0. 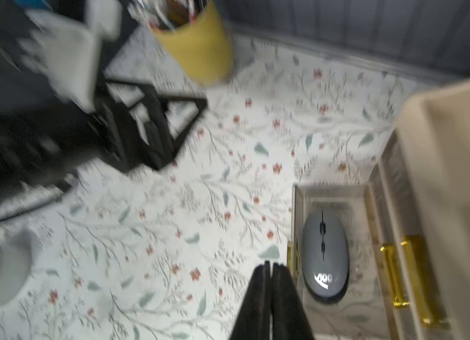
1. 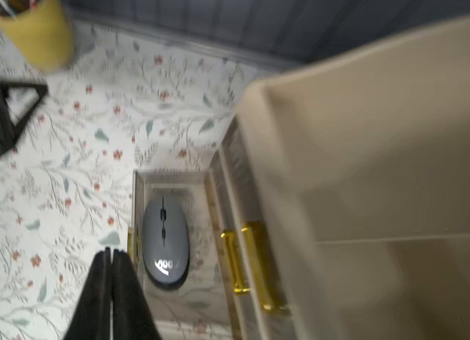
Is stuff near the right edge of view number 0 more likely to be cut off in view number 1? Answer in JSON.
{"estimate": "no"}
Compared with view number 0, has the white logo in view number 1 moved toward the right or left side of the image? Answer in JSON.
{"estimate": "left"}
